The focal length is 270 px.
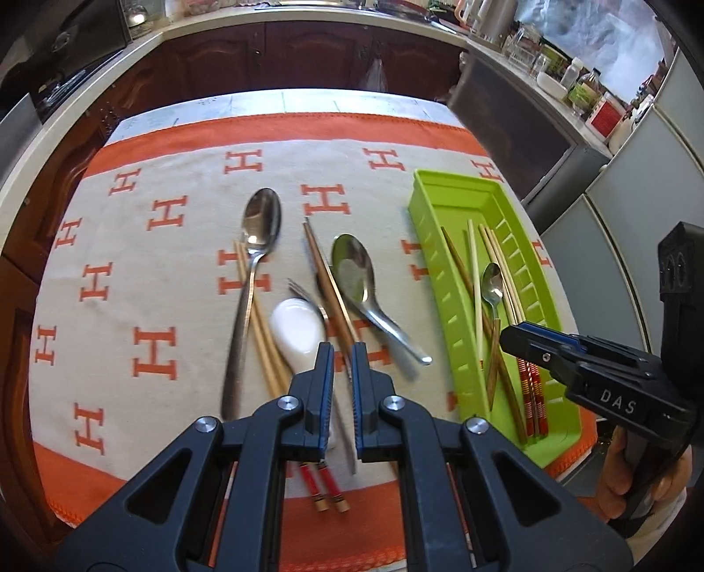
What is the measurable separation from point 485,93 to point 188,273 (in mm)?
998

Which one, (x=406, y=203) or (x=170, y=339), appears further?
(x=406, y=203)

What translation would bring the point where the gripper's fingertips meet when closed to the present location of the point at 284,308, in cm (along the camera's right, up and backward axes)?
(-4.7, 1.0, -7.6)

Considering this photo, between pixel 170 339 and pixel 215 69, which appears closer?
pixel 170 339

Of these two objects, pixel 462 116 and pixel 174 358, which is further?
pixel 462 116

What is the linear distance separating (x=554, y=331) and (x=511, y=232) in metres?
0.15

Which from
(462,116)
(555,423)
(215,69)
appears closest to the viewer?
(555,423)

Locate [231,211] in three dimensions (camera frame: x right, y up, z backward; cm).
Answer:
(-11.5, 6.6, -25.2)

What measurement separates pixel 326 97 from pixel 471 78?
72.3 cm

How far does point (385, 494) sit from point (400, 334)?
0.430 ft

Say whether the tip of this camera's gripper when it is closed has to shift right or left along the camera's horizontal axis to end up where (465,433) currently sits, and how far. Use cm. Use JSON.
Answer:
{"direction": "right", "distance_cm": 3.4}

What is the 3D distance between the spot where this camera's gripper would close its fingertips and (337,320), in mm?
75

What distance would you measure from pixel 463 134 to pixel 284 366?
45.2cm

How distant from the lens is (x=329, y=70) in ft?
2.46

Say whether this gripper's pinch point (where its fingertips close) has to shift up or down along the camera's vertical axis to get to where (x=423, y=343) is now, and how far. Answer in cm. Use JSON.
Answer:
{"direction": "down", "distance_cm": 2.2}

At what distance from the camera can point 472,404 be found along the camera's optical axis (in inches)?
6.80

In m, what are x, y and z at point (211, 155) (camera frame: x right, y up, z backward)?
(-0.168, 0.152, -0.286)

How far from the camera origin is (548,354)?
0.12m

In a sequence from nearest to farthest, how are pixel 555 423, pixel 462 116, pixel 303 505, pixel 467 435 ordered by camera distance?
pixel 467 435
pixel 303 505
pixel 555 423
pixel 462 116

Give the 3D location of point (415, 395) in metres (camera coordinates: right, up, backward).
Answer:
(0.056, -0.096, -0.197)

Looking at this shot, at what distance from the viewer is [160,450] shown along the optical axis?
143mm

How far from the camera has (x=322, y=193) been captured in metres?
0.28

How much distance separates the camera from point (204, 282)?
215 mm

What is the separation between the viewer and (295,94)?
1.274ft

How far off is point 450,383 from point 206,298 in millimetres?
220

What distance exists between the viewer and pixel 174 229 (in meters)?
0.23

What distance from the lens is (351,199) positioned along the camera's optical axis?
27.9 cm
